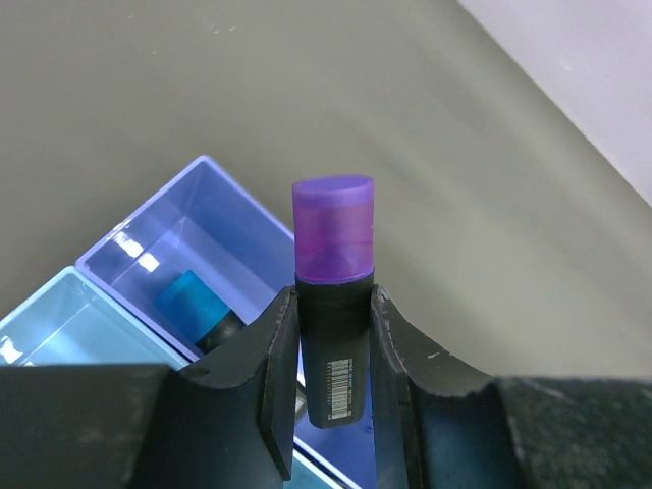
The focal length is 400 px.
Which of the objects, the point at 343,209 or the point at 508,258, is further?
the point at 508,258

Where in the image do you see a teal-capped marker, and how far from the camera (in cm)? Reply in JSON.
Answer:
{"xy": [188, 297], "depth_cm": 21.7}

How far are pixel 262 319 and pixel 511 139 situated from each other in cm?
38.0

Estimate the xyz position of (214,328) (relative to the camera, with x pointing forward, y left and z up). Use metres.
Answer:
(0.218, 0.064, -0.046)

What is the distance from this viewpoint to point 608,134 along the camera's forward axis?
49.6cm

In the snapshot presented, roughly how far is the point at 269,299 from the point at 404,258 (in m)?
0.11

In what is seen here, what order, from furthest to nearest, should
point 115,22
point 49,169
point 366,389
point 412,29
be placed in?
point 412,29, point 115,22, point 49,169, point 366,389

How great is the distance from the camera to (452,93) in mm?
383

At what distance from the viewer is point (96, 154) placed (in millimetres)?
234

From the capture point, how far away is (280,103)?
0.30 metres

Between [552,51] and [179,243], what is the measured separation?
1.561 ft

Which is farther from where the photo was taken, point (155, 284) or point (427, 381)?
point (155, 284)

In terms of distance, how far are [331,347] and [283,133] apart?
0.647 feet

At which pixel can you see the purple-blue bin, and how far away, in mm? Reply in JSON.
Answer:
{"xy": [229, 218], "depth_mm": 217}

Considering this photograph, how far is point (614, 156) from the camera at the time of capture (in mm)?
508

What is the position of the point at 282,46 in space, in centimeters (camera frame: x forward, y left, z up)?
(31.2, 3.8, 15.7)

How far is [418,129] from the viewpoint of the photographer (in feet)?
1.15

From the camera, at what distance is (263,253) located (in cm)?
22.5

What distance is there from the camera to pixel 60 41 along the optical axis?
24.2cm
